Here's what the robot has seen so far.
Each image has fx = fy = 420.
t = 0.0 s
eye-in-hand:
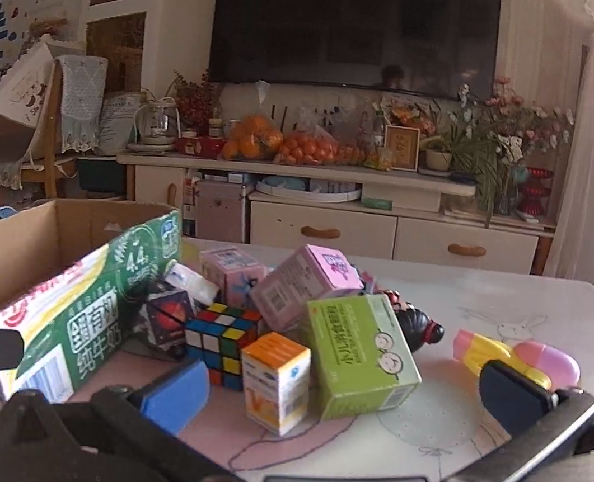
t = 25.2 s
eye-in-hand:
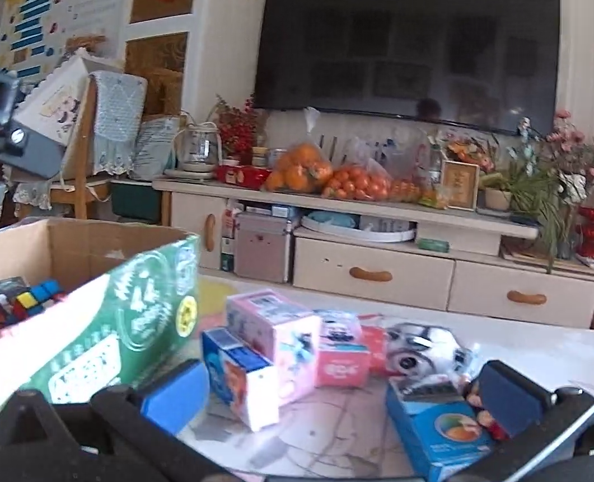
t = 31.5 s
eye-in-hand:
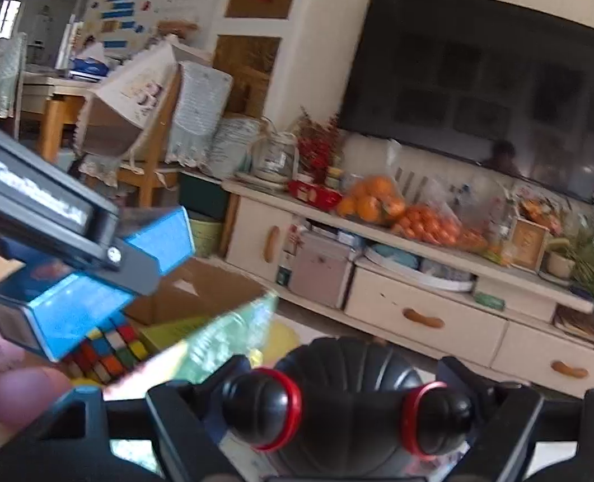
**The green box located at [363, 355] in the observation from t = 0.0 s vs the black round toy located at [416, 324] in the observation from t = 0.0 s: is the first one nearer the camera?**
yes

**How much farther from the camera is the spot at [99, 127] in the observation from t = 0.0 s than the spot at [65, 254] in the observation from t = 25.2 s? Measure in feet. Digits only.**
4.2

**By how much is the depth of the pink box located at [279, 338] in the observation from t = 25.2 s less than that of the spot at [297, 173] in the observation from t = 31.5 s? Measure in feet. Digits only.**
4.1

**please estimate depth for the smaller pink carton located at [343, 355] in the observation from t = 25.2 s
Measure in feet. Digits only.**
1.0

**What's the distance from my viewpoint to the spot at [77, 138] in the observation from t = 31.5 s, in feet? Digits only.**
4.9

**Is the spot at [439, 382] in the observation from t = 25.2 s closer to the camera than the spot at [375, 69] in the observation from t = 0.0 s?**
yes

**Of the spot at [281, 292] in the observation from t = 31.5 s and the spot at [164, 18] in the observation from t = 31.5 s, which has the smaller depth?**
spot at [281, 292] in the observation from t = 31.5 s

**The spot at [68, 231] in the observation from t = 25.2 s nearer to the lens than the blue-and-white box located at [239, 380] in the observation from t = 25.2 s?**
no

